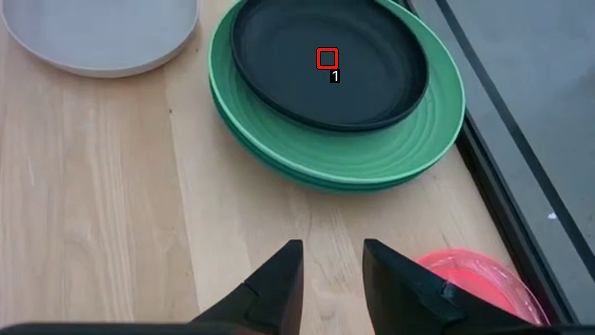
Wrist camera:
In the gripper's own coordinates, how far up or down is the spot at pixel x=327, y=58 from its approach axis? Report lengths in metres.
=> up 0.062
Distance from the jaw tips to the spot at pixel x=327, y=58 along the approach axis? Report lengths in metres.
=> 0.279
